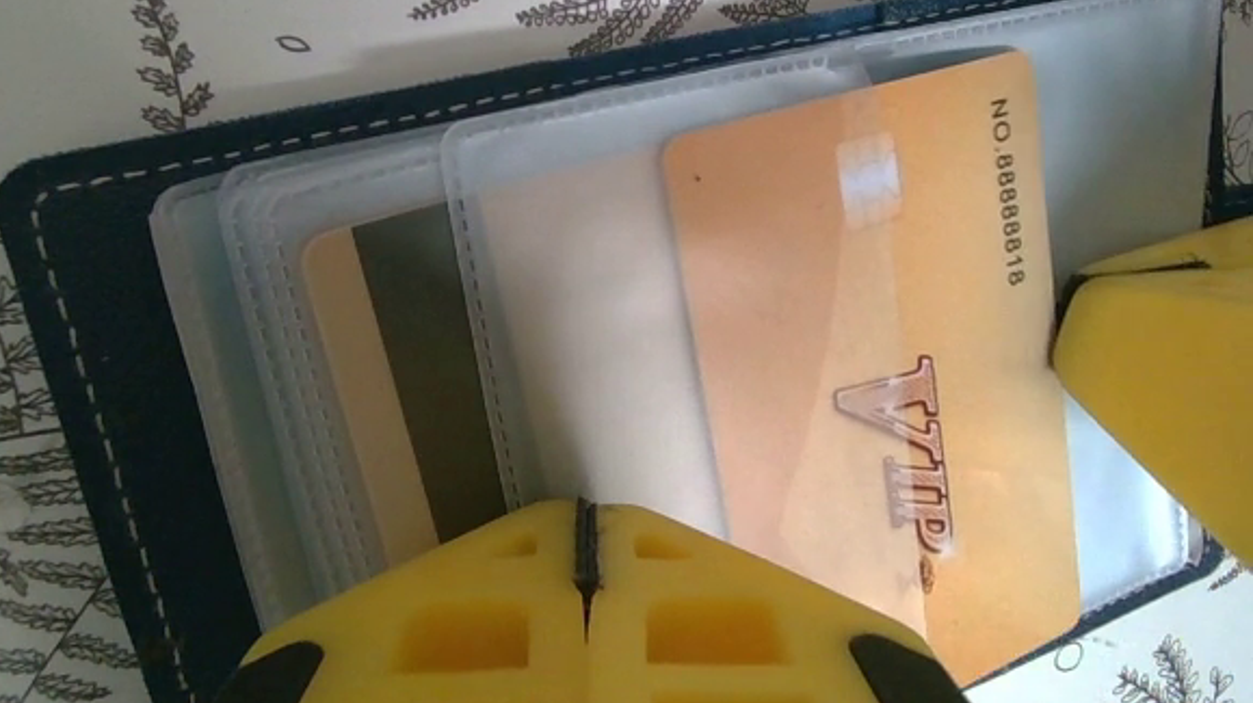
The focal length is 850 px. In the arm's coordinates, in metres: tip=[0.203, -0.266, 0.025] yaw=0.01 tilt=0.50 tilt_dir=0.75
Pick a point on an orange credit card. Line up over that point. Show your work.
Orange credit card: pixel (864, 303)
Spot straight below the gripper: (542, 498)
Gap right in the image ≈ 0.037 m
Gap up in the image ≈ 0.025 m
Image right, in the arm's axes = (cos(yaw), sin(yaw)) = (cos(0.01), sin(0.01)) = (1.000, 0.010)
Image up, in the arm's axes = (-sin(yaw), cos(yaw)) = (-0.010, 1.000)
Move = gap right · image right + gap up · image up = 0.037 · (1.000, 0.010) + 0.025 · (-0.010, 1.000) = (0.037, 0.025) m
Goal = tip + move = (0.203, -0.266) + (0.037, 0.025) = (0.240, -0.241) m
Length of the move = √(0.037² + 0.025²) = 0.045 m
Lined up before moving (within 0.02 m)? 0.045 ≥ 0.02, so no
